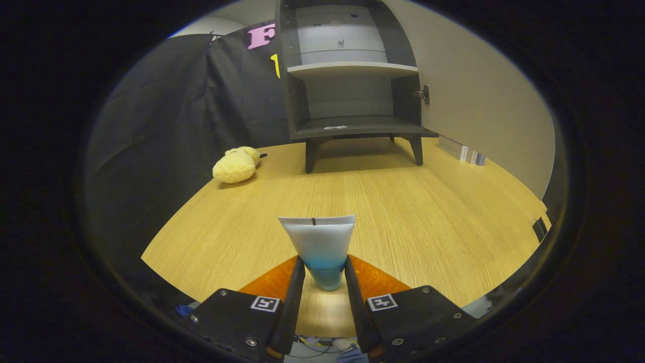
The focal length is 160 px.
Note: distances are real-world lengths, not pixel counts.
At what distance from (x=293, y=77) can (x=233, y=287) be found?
1.669 feet

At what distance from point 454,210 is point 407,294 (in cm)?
27.1

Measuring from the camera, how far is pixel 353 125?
36.6cm

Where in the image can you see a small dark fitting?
(538, 229)

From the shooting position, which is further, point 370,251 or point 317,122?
point 317,122

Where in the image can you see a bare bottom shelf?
[352, 125]

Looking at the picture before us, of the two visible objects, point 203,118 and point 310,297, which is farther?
point 203,118

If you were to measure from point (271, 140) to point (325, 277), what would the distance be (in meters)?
0.883

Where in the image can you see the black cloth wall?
[176,110]

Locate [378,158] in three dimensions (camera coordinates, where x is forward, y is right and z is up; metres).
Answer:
(0.480, 0.157, 0.104)

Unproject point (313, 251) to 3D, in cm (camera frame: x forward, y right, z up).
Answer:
(10.6, -0.9, -5.0)

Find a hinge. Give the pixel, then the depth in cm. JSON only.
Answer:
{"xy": [423, 94], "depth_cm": 28.6}

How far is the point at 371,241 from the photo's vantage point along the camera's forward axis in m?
0.219

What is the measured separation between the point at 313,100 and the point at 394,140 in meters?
0.385

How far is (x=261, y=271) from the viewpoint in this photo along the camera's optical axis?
18.5 cm

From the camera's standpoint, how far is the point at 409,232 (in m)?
0.222

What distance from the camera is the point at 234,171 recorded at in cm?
40.4

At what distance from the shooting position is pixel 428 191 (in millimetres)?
307

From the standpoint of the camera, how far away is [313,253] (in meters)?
0.107

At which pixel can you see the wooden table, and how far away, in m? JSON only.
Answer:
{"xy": [403, 211], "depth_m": 0.266}

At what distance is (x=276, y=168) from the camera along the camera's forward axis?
0.491 meters

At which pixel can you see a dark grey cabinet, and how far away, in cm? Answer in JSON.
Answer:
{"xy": [347, 90], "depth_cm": 48.8}
